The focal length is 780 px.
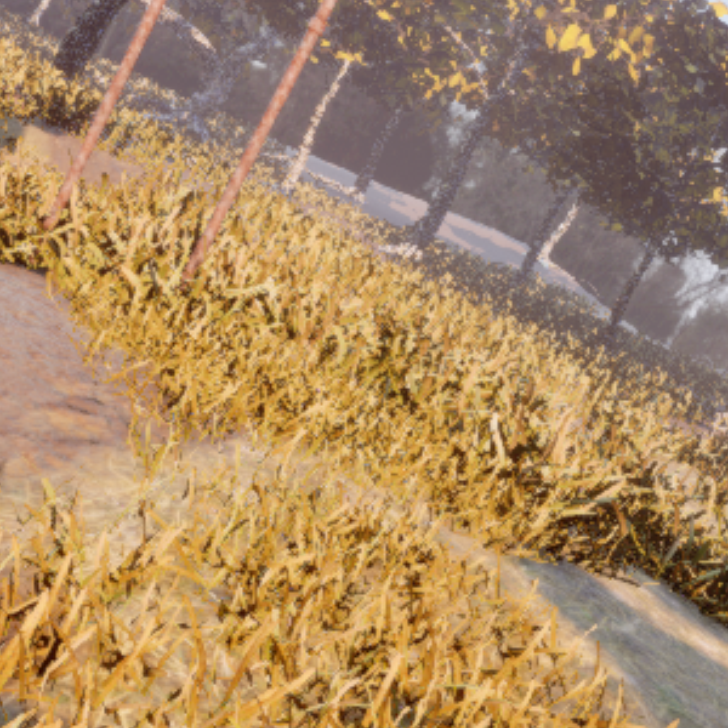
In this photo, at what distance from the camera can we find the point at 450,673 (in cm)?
434

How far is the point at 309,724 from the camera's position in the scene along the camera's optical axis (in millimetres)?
3671

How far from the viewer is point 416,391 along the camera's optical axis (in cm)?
975

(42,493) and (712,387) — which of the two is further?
(712,387)

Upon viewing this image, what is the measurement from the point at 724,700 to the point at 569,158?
1491 inches

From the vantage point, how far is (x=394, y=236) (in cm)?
5561

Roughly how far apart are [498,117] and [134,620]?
174 ft

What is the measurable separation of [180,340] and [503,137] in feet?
155

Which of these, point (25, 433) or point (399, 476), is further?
point (399, 476)

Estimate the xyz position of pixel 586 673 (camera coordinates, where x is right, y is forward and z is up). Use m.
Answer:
(1.63, 5.69, -2.24)

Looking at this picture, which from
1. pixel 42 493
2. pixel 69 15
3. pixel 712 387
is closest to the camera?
pixel 42 493

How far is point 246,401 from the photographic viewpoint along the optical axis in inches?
284

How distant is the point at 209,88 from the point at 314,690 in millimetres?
68699

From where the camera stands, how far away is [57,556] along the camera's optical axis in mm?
4327

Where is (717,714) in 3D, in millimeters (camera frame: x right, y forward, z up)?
(2847, 6236, -2802)

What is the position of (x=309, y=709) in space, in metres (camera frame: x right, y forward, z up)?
(-0.24, 3.63, -1.57)

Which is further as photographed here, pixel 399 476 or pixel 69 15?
pixel 69 15

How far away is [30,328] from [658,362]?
43.6 m

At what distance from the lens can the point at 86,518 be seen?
4880 mm

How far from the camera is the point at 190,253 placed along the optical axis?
10.7 m

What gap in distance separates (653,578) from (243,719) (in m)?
6.84

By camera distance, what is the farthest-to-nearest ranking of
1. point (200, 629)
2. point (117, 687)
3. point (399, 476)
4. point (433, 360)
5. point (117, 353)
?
1. point (433, 360)
2. point (117, 353)
3. point (399, 476)
4. point (200, 629)
5. point (117, 687)

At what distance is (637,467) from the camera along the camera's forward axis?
501 inches
